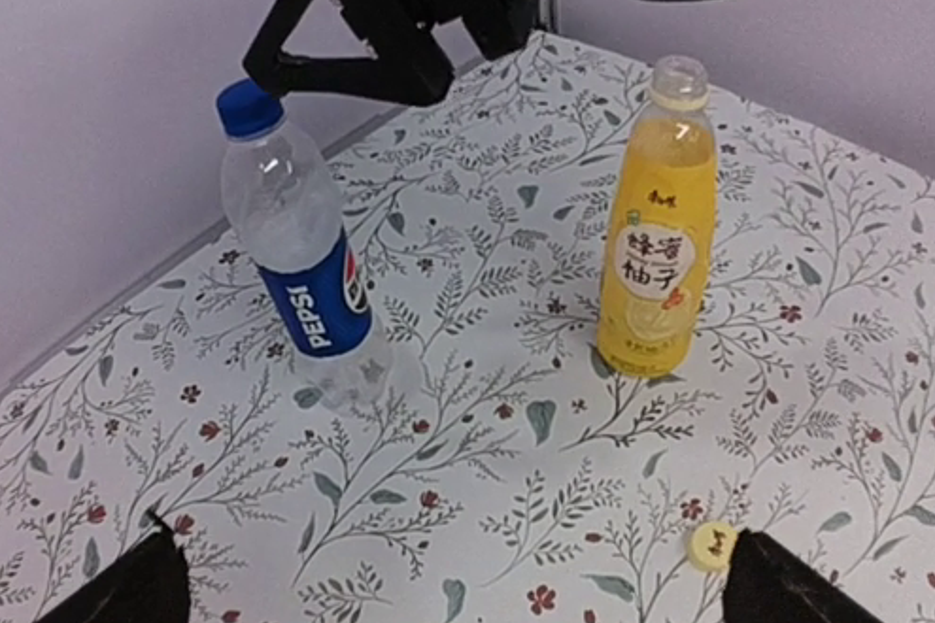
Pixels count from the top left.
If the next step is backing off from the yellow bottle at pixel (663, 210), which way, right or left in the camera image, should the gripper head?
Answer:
left
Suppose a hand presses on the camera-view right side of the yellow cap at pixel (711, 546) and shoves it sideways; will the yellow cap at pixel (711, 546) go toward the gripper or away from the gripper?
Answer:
toward the gripper
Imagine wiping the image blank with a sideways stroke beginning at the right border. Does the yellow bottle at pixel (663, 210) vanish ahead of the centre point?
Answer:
yes
